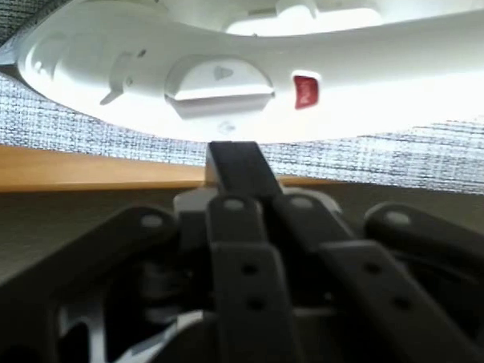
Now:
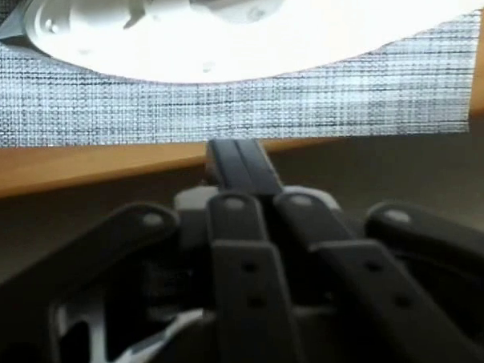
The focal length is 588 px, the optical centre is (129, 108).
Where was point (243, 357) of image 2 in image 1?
on the gripper
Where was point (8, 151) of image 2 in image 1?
[20, 150]
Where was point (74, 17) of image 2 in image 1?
moved
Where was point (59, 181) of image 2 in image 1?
[67, 185]
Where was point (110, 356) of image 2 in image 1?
on the gripper
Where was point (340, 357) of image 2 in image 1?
on the gripper
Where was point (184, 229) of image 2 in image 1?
on the gripper
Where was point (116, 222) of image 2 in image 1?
on the gripper
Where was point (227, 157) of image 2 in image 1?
on the gripper
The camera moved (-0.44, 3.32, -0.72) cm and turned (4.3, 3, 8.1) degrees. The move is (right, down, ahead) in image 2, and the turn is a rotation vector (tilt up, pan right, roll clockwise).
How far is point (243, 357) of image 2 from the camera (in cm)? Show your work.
Match in image 1: it moves with the camera, so can't triangulate
Depth by eye ≈ 7.5 cm
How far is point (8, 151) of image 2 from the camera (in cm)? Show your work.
Match in image 1: (20, 150)
Lens distortion: small
Without the rotation = (20, 150) rotated by (-4.3, -3, -8.1) degrees = (-3, 213)
Shift in y = 213 - 151 = 62 px
Pixels from centre = 213 - 108 = 105 px
Depth = (focal length · move down - pixels from centre · move ahead) / shift = (588 · 3.32 - 105 · (-0.72)) / 62 = (1952.16 - (-75.6)) / 62 = 2027.76 / 62 = 32.7 cm
